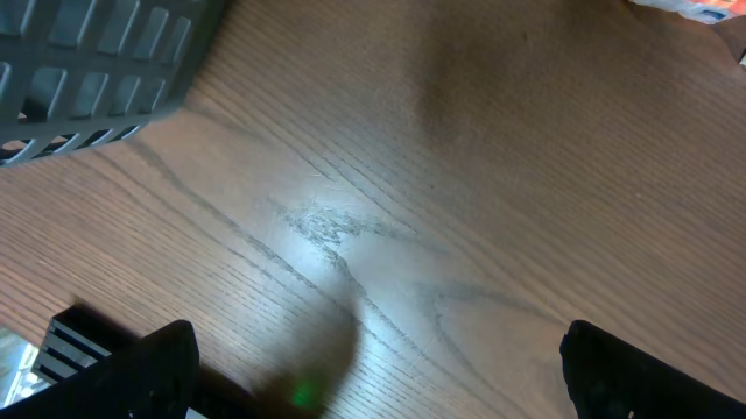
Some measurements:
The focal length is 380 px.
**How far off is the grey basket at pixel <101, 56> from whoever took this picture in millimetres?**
157 millimetres.

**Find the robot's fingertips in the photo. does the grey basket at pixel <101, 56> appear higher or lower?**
Higher.

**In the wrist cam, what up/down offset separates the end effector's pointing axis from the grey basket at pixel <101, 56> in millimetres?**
61 millimetres up.

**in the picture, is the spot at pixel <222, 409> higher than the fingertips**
No.

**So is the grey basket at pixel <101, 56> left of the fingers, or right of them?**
Left.

